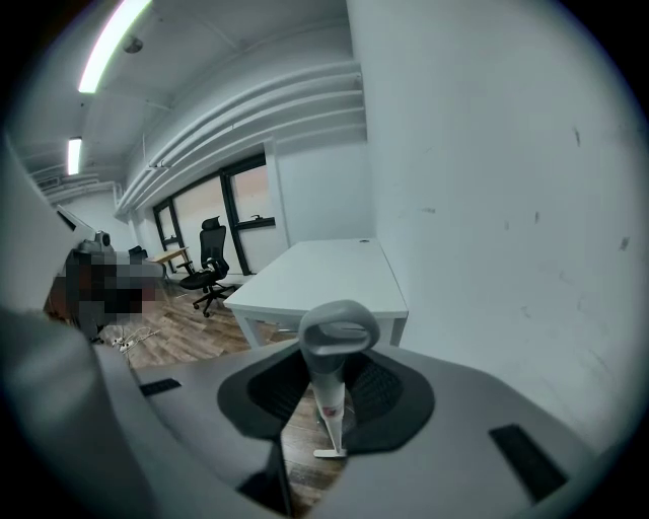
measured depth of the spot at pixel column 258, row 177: 1.80m.
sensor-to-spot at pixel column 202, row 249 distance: 1.86m.
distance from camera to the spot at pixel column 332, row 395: 0.10m.
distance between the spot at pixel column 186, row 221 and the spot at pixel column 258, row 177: 1.94m.
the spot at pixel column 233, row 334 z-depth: 1.31m.
